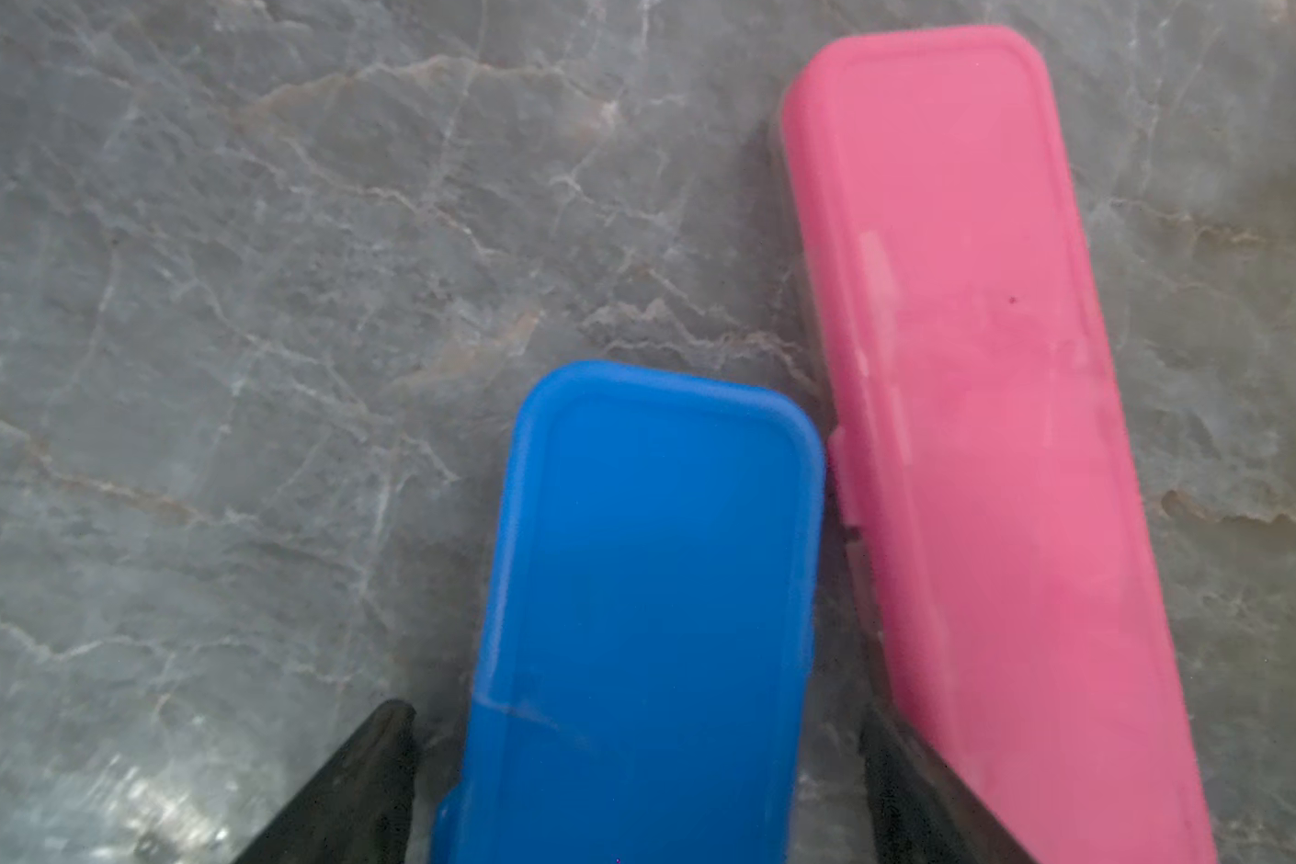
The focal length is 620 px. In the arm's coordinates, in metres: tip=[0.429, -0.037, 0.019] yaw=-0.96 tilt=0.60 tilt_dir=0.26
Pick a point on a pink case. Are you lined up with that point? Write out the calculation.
Pink case: at (977, 446)
Where the gripper would land if lowered vertically: (621, 706)
Gap right in the image ≈ 0.053 m
Gap up in the image ≈ 0.041 m
Image right, in the arm's axes = (cos(yaw), sin(yaw)) = (cos(-0.96), sin(-0.96)) = (0.574, -0.819)
Image up, in the arm's axes = (-sin(yaw), cos(yaw)) = (0.819, 0.574)
Move = gap right × image right + gap up × image up = 0.053 × (0.574, -0.819) + 0.041 × (0.819, 0.574) = (0.064, -0.020) m
New position = tip + move = (0.429, -0.037) + (0.064, -0.020) = (0.493, -0.057) m
Distance to move = √(0.064² + (-0.020)²) = 0.067 m
Lined up (within 0.02 m)? 0.067 ≥ 0.02, so no
